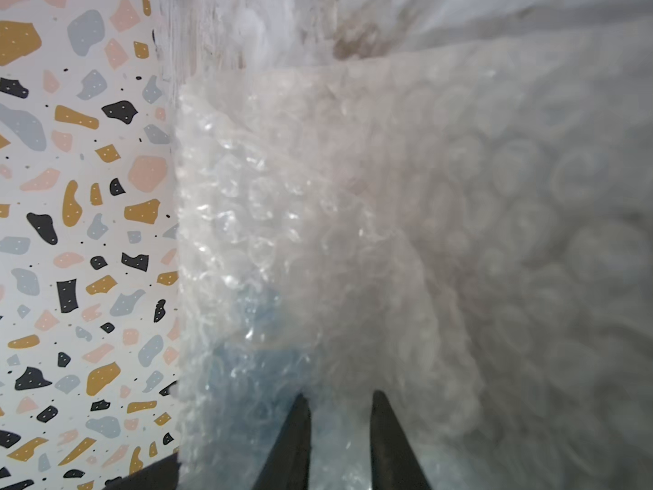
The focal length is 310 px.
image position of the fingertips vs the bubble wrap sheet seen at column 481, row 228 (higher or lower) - lower
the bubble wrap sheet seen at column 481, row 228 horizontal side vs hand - right
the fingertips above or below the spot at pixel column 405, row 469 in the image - above
